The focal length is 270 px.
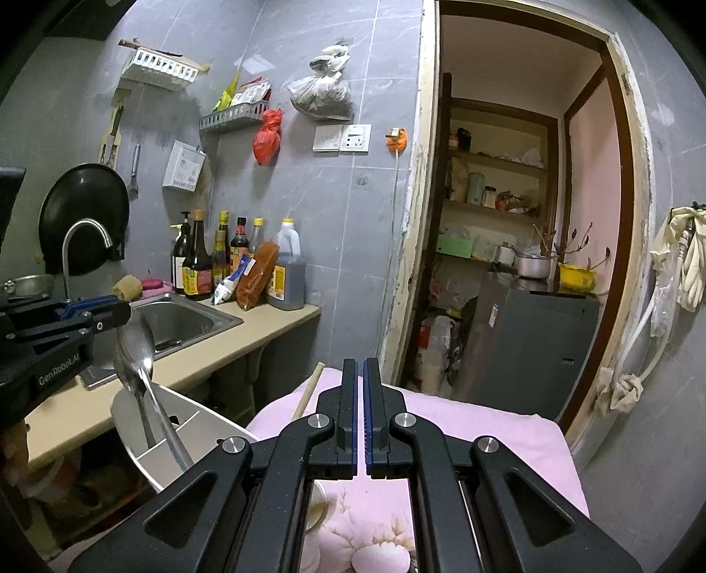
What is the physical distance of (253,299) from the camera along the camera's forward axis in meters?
0.720

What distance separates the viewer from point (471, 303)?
5.162 feet

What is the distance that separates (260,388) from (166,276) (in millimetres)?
558

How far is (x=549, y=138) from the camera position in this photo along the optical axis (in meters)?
1.318

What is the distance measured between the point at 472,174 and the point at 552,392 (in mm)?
1543

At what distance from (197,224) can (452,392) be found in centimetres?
166.5

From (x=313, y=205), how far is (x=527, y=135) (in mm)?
1893

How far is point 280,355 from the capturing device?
0.909 metres

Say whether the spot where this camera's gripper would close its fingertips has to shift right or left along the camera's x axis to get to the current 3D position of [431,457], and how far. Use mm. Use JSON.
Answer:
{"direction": "right", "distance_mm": 19}

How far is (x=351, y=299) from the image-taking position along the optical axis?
2.555ft

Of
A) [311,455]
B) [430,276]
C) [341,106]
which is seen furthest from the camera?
[430,276]

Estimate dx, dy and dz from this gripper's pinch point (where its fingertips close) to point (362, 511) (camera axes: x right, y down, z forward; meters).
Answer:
(0.007, 0.183, 0.085)

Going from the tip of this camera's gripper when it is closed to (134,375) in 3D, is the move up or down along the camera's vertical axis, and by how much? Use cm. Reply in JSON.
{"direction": "down", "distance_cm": 2.5}

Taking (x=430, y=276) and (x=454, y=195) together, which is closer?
(x=430, y=276)

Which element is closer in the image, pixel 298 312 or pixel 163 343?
pixel 163 343

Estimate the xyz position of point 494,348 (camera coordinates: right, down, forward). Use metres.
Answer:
(0.575, 0.209, 1.004)

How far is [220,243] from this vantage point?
789mm

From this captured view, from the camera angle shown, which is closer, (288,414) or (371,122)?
(288,414)

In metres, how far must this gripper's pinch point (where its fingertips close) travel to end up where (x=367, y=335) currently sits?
0.661

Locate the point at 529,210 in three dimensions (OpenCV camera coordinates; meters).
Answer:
(1.261, -0.630, 1.599)

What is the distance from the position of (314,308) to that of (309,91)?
642 millimetres

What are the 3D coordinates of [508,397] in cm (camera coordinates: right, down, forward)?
(68.9, 44.9, 102.4)

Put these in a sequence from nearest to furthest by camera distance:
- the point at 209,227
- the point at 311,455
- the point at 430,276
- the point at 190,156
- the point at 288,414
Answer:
the point at 311,455
the point at 288,414
the point at 190,156
the point at 209,227
the point at 430,276

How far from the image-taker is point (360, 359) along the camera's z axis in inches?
31.80

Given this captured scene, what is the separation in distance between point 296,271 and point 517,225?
1.726m

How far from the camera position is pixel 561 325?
0.885m

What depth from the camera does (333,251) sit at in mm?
766
